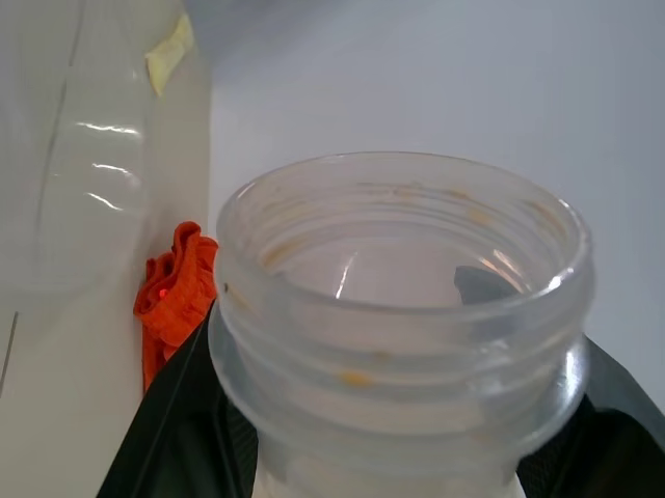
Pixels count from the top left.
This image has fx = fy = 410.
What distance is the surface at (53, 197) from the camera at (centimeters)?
28.3 cm.
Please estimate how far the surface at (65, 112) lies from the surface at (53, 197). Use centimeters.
7.3 cm.
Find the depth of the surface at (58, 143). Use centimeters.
29.5 cm.
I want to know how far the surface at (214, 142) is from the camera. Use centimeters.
77.5 cm.
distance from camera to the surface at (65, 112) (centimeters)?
30.8 cm.
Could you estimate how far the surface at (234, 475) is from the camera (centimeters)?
6.7 cm.
